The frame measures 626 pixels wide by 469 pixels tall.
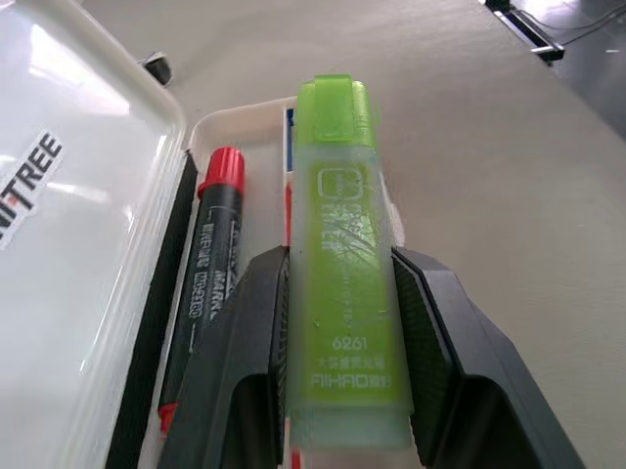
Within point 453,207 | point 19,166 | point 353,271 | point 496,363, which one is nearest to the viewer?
point 496,363

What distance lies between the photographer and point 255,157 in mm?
199

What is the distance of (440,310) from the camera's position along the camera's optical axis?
6.7cm

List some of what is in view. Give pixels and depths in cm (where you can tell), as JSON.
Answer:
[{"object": "white hard plastic case", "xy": [67, 196]}, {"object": "green highlighter", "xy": [343, 275], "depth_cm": 8.5}]

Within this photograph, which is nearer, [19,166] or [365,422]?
[365,422]

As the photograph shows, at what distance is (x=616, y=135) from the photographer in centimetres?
17.6

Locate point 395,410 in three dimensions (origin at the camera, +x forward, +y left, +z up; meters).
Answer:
(0.072, -0.016, -0.033)

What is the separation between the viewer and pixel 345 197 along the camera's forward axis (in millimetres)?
99

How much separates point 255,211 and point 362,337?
10.7 centimetres

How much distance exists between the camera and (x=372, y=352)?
76 mm

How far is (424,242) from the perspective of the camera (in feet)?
0.490

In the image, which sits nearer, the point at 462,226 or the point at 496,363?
the point at 496,363

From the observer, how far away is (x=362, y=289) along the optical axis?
0.083 meters

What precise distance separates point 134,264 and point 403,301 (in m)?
0.103

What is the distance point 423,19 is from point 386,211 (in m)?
0.277

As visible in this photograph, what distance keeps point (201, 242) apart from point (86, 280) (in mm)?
42

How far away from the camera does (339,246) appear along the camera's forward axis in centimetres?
9.0

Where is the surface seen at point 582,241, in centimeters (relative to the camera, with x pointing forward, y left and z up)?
(13.9, -9.9, -0.2)
